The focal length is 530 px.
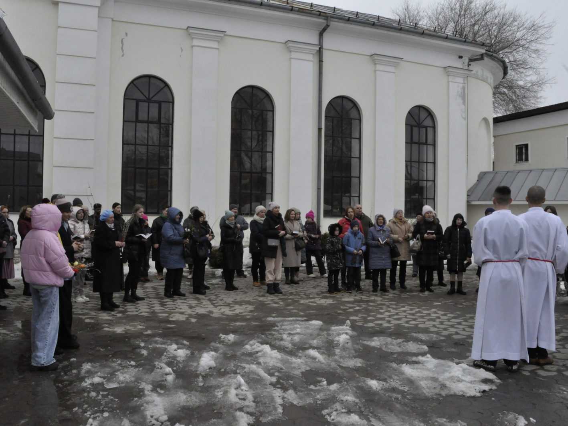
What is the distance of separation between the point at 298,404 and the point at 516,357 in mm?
2529

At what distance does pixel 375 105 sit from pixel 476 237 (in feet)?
42.4

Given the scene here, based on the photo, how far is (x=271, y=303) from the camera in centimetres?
963

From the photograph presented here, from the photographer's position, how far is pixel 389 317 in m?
8.52

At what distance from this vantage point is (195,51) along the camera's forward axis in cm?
1576

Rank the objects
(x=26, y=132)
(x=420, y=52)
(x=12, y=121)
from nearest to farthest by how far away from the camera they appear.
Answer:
(x=12, y=121) → (x=26, y=132) → (x=420, y=52)

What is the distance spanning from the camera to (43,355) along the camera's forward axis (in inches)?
213

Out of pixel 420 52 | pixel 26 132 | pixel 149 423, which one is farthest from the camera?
pixel 420 52

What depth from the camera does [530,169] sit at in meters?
21.3

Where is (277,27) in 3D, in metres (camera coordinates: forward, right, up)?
(16.86, -0.19, 5.94)

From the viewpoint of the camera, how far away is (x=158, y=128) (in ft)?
51.7

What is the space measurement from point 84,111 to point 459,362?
39.4 feet

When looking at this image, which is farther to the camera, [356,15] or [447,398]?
[356,15]

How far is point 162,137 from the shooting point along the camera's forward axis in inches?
621

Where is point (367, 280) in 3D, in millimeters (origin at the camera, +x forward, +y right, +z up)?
(13324, 2106, -1703)

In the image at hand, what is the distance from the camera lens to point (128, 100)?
607 inches

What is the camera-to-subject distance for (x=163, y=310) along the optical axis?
8.84 meters

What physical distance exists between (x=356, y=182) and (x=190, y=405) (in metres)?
14.4

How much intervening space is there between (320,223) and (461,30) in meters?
21.0

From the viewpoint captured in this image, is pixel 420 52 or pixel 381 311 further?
pixel 420 52

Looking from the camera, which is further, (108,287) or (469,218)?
(469,218)

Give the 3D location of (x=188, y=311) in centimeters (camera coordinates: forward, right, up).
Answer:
(872, -159, -165)

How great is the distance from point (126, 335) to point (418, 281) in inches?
335
